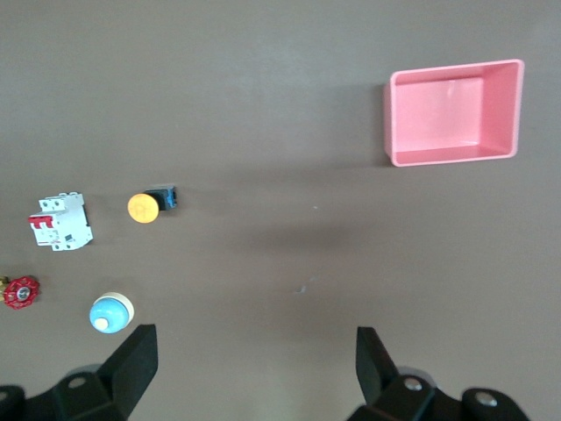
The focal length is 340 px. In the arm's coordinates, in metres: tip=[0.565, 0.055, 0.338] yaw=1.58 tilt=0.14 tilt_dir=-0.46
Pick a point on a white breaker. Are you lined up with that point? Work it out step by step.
White breaker: pixel (61, 227)
Spot straight below the gripper: (287, 197)
Offset right in the image ≈ -0.312 m
Offset up in the image ≈ -0.032 m
Image right, in the arm's axes = (cos(yaw), sin(yaw)) = (cos(1.58), sin(1.58)) = (-0.009, 1.000)
Image up, in the arm's axes = (-sin(yaw), cos(yaw)) = (-1.000, -0.009)
Move = offset right × image right + offset up × image up = -0.312 × (-0.009, 1.000) + (-0.032) × (-1.000, -0.009) = (0.035, -0.312) m
Goal = tip + move = (0.565, 0.055) + (0.035, -0.312) = (0.600, -0.257) m
Distance to move = √(0.035² + (-0.312)²) = 0.314 m
Lined up (within 0.02 m)? 0.314 ≥ 0.02, so no
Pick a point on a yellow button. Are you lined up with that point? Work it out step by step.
Yellow button: pixel (143, 208)
Spot straight below the gripper: (287, 197)
Offset right in the image ≈ -0.182 m
Offset up in the image ≈ 0.001 m
Image right, in the arm's axes = (cos(yaw), sin(yaw)) = (cos(1.58), sin(1.58)) = (-0.009, 1.000)
Image up, in the arm's axes = (-sin(yaw), cos(yaw)) = (-1.000, -0.009)
Move = offset right × image right + offset up × image up = -0.182 × (-0.009, 1.000) + 0.001 × (-1.000, -0.009) = (0.001, -0.182) m
Goal = tip + move = (0.565, 0.055) + (0.001, -0.182) = (0.566, -0.127) m
Distance to move = √(0.001² + (-0.182)²) = 0.182 m
Lined up (within 0.02 m)? 0.182 ≥ 0.02, so no
